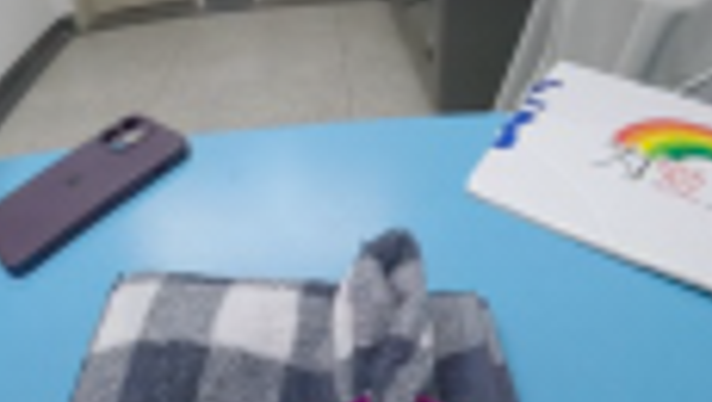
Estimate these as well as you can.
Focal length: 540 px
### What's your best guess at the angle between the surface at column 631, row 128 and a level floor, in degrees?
4 degrees

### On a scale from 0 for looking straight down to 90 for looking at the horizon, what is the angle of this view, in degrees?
51 degrees

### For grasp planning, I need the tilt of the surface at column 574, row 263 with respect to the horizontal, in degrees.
0 degrees

